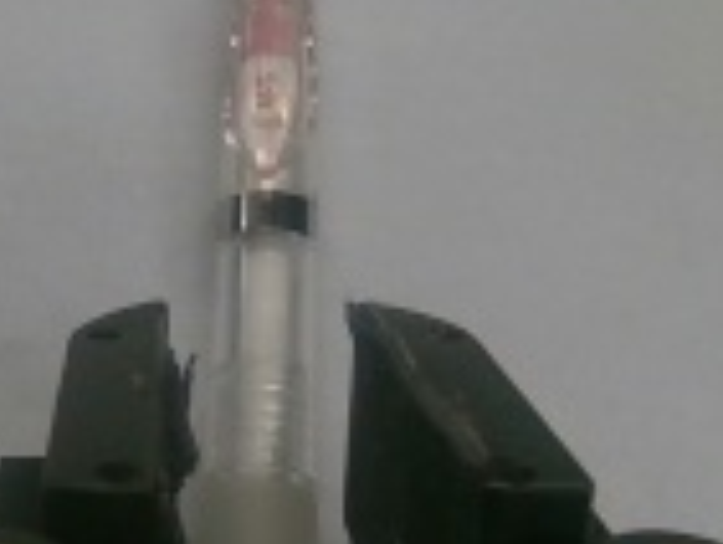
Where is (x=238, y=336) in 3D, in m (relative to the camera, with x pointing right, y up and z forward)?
(-0.012, -0.006, 0.105)

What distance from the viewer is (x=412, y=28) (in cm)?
16.8

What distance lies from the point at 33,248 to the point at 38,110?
0.072 ft

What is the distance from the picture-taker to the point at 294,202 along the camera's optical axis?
0.386 feet

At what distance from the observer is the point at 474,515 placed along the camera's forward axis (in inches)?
3.02

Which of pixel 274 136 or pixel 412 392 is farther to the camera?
pixel 274 136

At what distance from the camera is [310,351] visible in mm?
111

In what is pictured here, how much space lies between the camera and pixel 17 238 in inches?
5.08

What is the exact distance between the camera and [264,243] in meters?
0.11

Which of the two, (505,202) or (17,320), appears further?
(505,202)

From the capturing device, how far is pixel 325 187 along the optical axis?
0.15m

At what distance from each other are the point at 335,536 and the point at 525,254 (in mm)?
58

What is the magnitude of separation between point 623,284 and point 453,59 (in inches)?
1.62

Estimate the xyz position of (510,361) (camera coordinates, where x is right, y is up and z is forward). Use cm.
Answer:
(1.7, -1.1, 13.8)

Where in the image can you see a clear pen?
(258,387)

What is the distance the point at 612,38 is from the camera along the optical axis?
0.18 metres

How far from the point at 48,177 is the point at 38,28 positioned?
0.085 ft

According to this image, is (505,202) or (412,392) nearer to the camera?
(412,392)
